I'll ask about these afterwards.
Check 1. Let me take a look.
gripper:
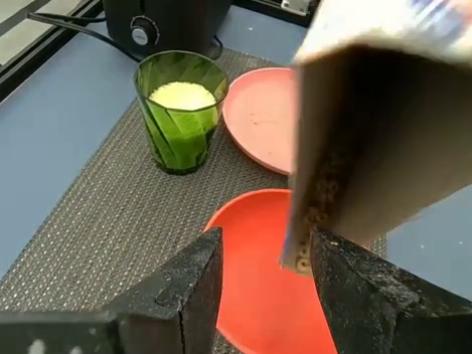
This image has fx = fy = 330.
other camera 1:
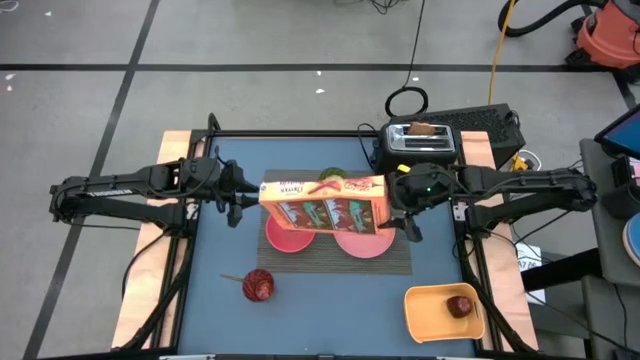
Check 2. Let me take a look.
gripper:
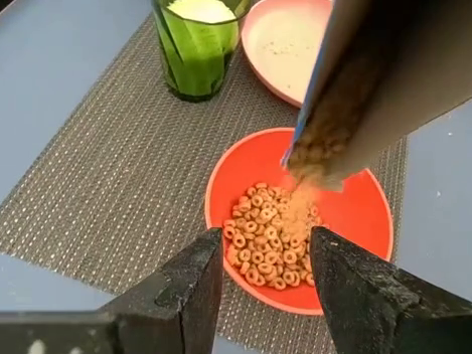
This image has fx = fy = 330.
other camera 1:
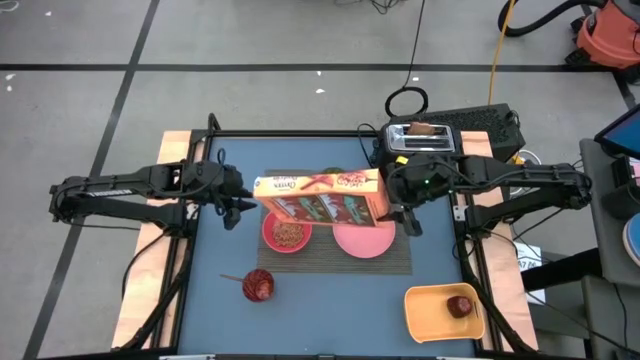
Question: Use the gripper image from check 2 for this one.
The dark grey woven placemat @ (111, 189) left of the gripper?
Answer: Yes.

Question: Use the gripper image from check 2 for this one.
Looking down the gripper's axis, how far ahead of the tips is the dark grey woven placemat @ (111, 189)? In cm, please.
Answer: 18.0 centimeters.

